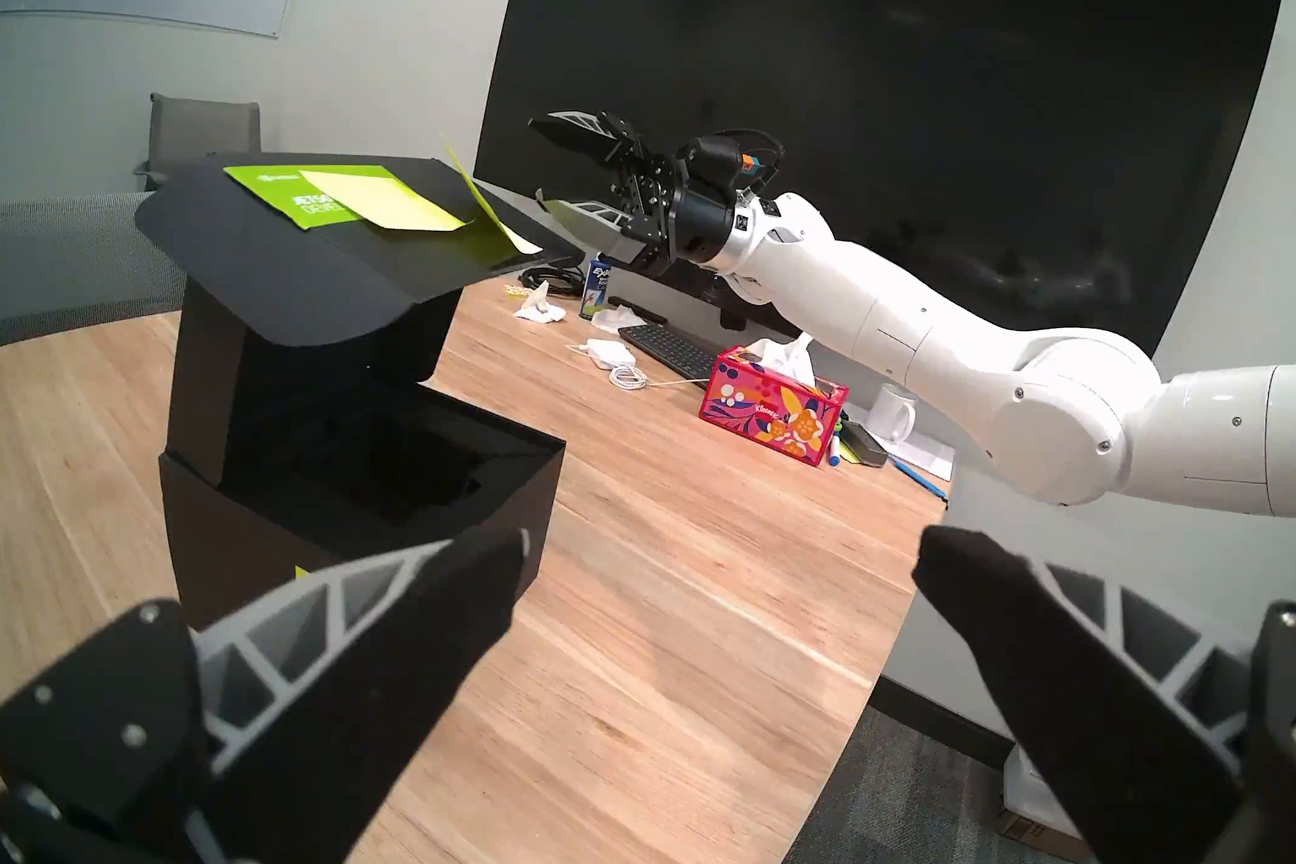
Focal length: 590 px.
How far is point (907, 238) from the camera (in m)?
1.144
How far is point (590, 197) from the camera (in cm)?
144.9
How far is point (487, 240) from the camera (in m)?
0.371
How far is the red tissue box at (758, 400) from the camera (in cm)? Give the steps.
True size ≈ 23.2 cm
Edges: (707, 381), (834, 429)
Size in pixels = √((834 − 707)² + (429 − 381)²) = 136 px
Distance from the camera = focal length × true size ÷ size in pixels = 590 × 23.2 ÷ 136 = 100.6 cm
